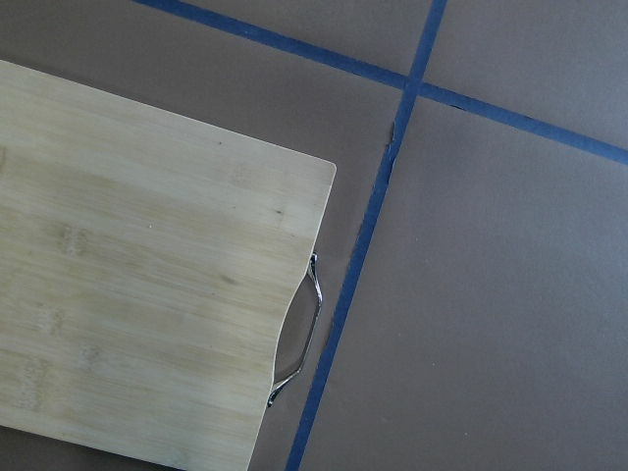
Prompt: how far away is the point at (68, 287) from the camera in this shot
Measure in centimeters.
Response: 31 centimeters

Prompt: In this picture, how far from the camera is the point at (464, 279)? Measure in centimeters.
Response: 34 centimeters

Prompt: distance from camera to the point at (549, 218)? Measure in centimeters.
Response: 34 centimeters

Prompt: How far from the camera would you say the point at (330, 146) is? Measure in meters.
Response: 0.33 meters

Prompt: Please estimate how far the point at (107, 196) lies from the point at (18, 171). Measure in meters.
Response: 0.06 meters

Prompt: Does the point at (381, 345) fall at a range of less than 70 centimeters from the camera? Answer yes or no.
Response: yes

